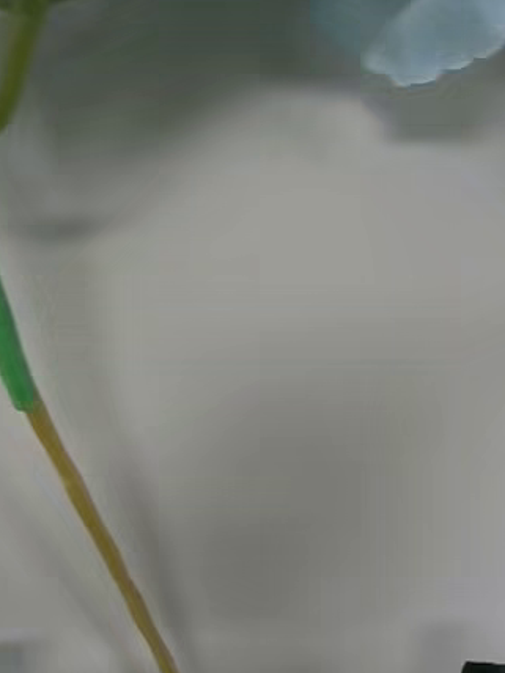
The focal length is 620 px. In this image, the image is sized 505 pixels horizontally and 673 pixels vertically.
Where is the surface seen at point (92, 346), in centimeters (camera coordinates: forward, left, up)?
(10.5, 2.7, -0.2)

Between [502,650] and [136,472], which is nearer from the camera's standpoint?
[136,472]

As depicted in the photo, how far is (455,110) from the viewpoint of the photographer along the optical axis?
0.116m

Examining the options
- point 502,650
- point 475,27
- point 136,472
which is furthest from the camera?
point 502,650

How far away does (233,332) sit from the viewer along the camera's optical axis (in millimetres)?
111

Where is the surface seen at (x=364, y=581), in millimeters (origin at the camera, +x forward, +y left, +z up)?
(125, -23, -51)

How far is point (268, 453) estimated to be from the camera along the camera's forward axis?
0.116 meters

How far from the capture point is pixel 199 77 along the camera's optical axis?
10.3 cm

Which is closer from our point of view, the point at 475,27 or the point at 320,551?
the point at 475,27

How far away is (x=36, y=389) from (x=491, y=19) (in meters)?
0.088

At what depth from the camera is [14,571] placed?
10.7 centimetres

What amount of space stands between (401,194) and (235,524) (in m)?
0.069

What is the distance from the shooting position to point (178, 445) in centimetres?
11.1

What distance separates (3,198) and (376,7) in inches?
2.49

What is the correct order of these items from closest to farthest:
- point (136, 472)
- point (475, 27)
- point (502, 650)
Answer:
point (475, 27) → point (136, 472) → point (502, 650)

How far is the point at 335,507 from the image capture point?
0.397ft

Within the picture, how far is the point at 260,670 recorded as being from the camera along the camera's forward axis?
0.122 metres

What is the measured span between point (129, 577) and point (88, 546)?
1.0 centimetres

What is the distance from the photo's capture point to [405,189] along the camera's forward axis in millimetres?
115

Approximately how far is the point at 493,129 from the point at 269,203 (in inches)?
1.78

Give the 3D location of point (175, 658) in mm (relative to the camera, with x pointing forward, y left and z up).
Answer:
(117, 15, -63)

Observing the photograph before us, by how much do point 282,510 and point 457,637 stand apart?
0.176 ft
